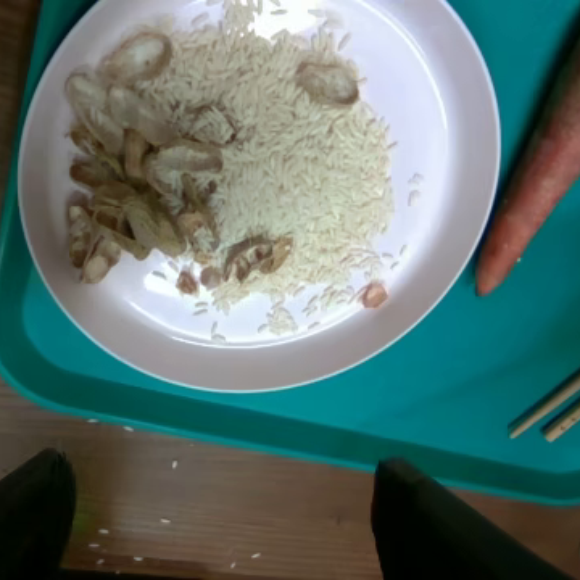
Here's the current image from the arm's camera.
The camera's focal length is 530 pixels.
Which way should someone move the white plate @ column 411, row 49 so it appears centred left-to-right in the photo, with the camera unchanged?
left
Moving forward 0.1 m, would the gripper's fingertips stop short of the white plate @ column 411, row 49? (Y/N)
Y
